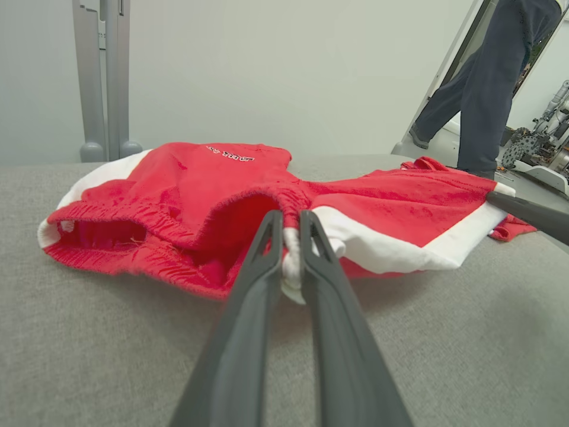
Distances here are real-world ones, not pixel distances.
What distance separates the spot at (357, 112) from the spot at (406, 82)? Round it. 8 in
I'd like to know the distance between the spot at (403, 340) and the spot at (444, 19). Round it. 39 in
Measure the spot at (128, 360) to the spot at (13, 389), straight line. Round it. 2 in
